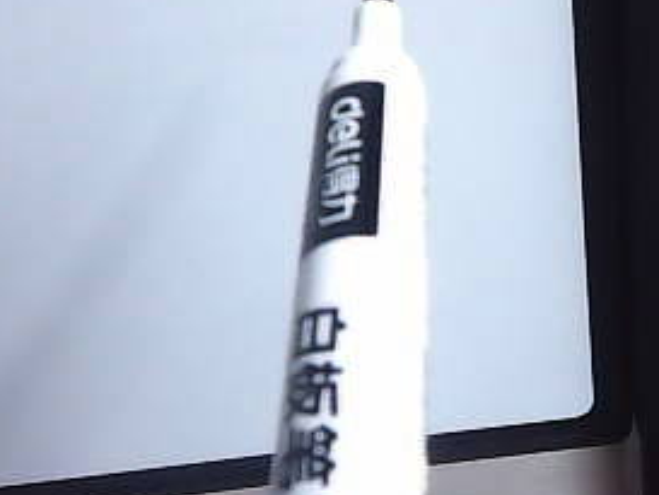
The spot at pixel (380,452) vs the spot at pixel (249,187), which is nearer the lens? spot at pixel (380,452)
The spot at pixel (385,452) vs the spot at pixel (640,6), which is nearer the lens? spot at pixel (385,452)
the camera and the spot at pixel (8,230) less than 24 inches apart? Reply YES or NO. YES
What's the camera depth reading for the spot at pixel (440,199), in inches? 17.2
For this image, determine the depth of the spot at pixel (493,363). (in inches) 18.8
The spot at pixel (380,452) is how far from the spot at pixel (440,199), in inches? 13.3
